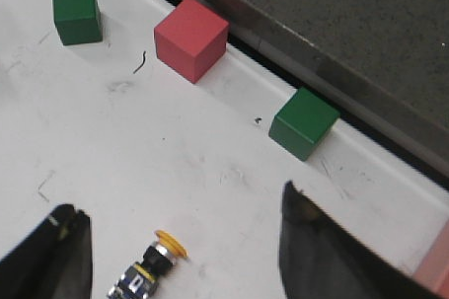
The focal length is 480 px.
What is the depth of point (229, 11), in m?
0.53
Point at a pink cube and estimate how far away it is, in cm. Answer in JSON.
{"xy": [189, 37], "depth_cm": 51.7}
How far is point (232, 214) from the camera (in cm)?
49.5
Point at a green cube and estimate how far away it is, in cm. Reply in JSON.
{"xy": [306, 118], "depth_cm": 48.5}
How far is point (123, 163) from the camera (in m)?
0.52
